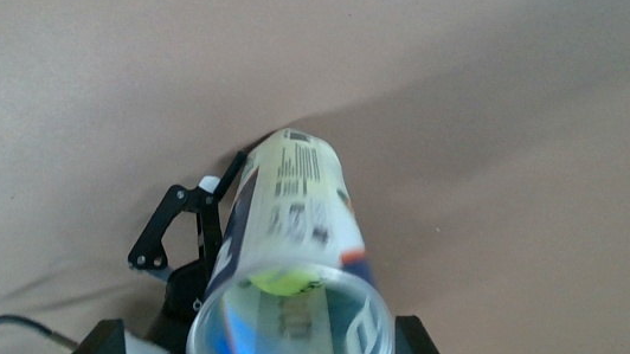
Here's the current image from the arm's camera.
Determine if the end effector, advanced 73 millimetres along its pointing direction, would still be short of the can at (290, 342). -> no
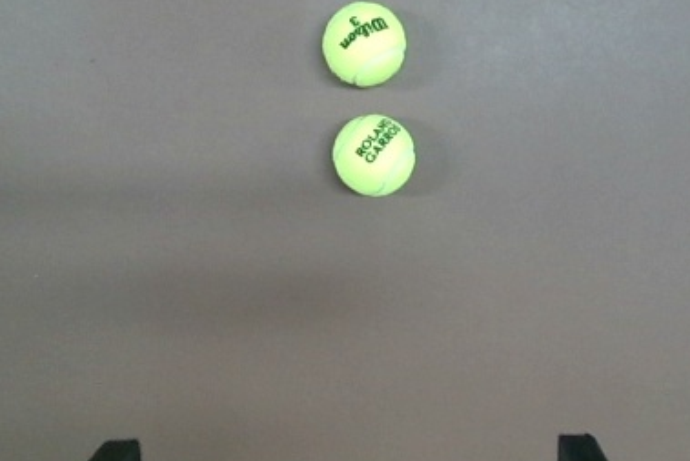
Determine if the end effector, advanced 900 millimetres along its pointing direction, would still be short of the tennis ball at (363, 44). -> no
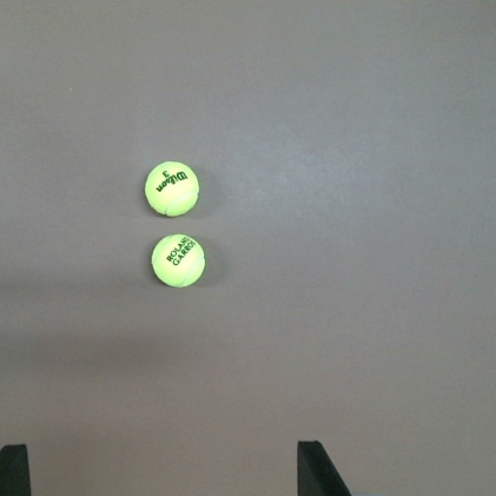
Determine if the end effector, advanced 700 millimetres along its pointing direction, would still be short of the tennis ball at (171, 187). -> no
